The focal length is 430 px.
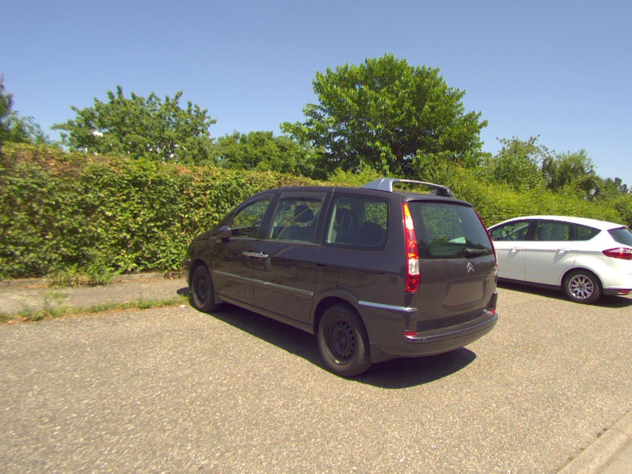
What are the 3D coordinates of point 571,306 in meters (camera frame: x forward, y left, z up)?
(7.28, -4.55, -1.18)

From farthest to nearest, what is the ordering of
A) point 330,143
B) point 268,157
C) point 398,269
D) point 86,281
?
point 268,157 → point 330,143 → point 86,281 → point 398,269

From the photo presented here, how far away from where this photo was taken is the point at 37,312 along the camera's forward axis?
17.3 feet

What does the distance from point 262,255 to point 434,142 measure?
17454 millimetres

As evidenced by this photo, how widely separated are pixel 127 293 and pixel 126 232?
1377mm

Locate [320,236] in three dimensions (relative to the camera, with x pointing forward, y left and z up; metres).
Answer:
(4.18, -0.05, 0.01)

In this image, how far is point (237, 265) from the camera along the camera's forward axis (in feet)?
17.1

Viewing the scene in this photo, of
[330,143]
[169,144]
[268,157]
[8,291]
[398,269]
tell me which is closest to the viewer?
[398,269]

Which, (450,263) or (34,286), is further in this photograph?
(34,286)

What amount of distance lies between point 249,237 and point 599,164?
28.6 m

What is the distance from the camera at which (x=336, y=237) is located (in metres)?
4.17

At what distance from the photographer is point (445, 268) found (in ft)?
11.7

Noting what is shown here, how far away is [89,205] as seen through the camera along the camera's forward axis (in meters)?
7.18

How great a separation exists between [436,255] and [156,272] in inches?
227

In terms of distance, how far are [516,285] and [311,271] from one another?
22.2 feet

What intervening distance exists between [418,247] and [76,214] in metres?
5.87

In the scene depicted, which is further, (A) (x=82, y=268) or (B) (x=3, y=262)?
(A) (x=82, y=268)

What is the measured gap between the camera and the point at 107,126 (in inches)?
672

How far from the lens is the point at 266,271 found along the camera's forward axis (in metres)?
4.80

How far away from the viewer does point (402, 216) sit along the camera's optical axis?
143 inches

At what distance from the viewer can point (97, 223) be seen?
7.20m

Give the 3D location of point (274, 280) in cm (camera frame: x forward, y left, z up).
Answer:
(464, 44, -46)

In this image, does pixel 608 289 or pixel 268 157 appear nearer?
pixel 608 289
